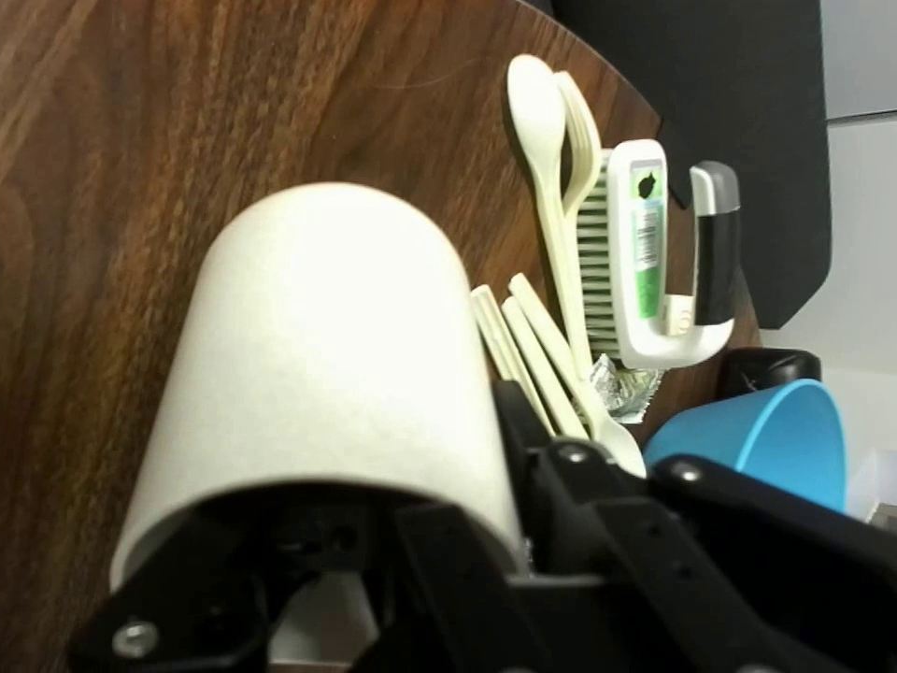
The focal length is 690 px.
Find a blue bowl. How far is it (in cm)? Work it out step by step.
Location: (789, 447)
Endpoints: (684, 411), (844, 449)
Apparent size = √((844 - 684)² + (449 - 411)²) = 164 px
Real size ≈ 10.2 cm
Distance from the camera = focal length × real size / apparent size = 690 × 10.2 / 164 = 42.9 cm
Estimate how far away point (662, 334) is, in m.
0.328
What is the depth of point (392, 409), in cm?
12.3
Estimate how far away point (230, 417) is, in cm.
12.3
